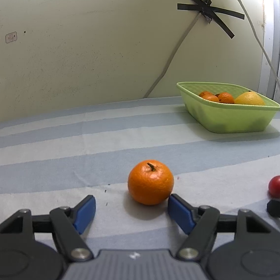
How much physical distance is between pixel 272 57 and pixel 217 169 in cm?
55.1

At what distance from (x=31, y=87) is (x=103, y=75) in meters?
0.189

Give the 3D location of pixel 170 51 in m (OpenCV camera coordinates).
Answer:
(0.081, -0.235, 0.441)

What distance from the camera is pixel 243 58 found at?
492mm

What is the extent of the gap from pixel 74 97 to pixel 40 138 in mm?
185

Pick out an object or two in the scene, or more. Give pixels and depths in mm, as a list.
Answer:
- striped cloth (56, 144): 265 mm
- mandarin (150, 182): 147 mm

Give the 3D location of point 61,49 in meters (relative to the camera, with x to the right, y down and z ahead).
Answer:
(-0.185, -0.221, 0.374)

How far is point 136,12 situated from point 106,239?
1.518 feet

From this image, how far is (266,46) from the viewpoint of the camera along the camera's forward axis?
1.518 feet

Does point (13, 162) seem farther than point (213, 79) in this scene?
No

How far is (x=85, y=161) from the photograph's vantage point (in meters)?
0.224

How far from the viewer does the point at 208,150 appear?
237 millimetres

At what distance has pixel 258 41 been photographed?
33.5 centimetres

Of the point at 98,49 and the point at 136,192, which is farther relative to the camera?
the point at 98,49

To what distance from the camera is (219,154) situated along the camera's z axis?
229mm

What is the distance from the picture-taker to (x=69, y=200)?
16.5 cm

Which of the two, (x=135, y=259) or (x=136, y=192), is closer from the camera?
(x=135, y=259)

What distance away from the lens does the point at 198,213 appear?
0.333 feet
